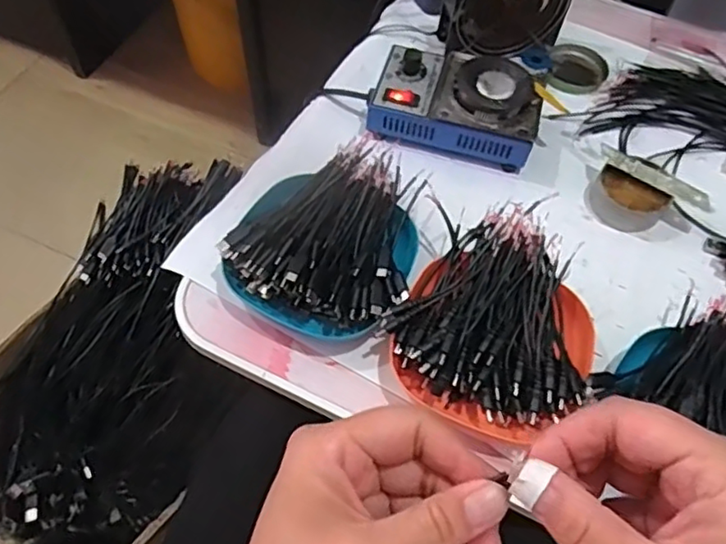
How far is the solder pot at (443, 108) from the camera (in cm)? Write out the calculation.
Edge pixels: (369, 92), (537, 137)
Real span ~ 15.9 cm
Apparent span = sqrt((537 - 369)**2 + (137 - 92)**2) = 174 px
Focal length ~ 630 px
Depth = focal length * real span / apparent span = 630 * 15.9 / 174 = 57.6 cm
